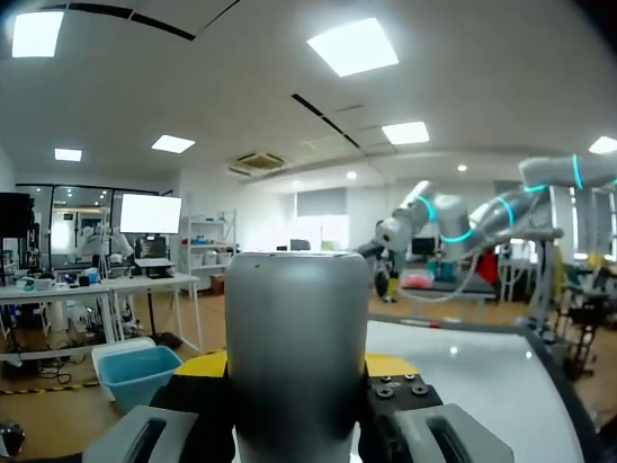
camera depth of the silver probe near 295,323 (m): 0.07
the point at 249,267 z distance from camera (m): 0.07
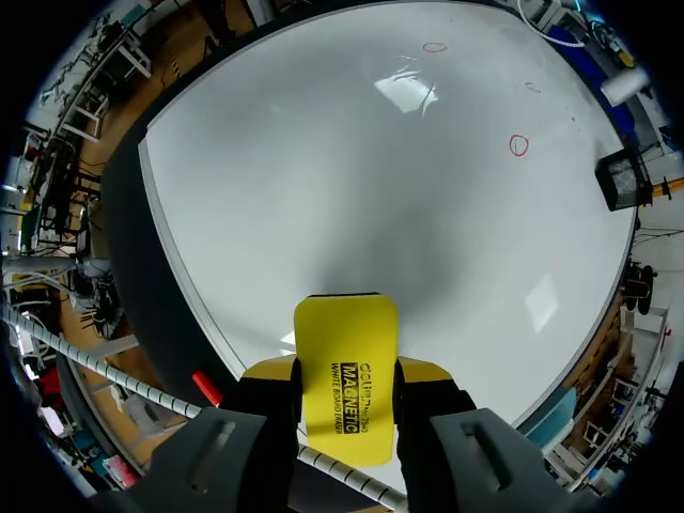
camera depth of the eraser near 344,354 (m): 0.09
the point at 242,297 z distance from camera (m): 0.16
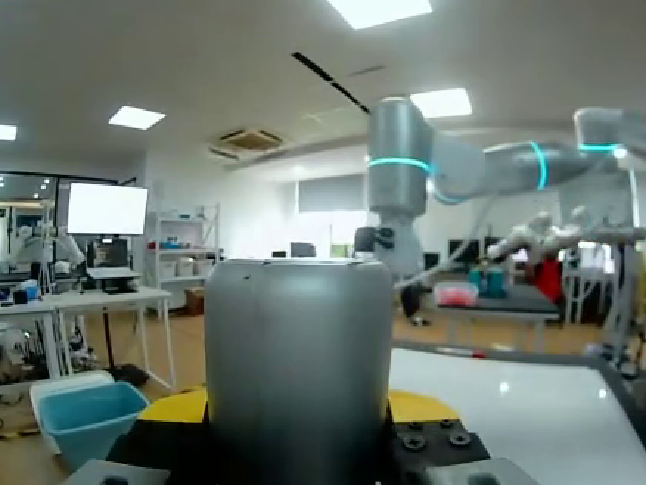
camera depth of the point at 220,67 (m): 2.38
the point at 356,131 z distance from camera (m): 4.13
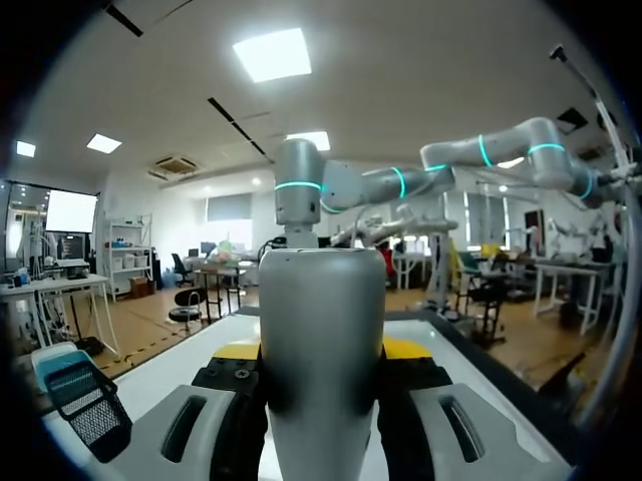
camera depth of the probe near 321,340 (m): 0.07
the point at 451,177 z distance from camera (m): 0.59
